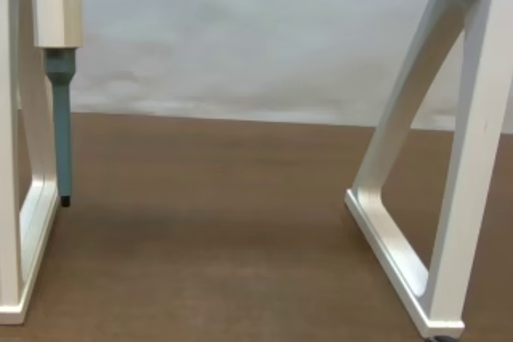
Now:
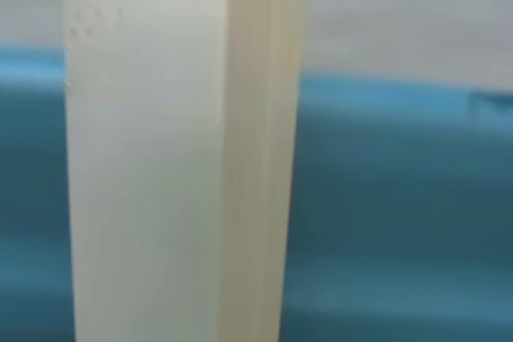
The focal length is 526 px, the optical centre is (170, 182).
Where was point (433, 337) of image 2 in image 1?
out of view
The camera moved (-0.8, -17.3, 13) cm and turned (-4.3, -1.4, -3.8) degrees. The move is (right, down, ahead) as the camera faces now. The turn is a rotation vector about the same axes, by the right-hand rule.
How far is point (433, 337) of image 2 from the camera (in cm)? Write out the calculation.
In image 1: out of view, so can't triangulate
Depth ≈ 12.6 cm
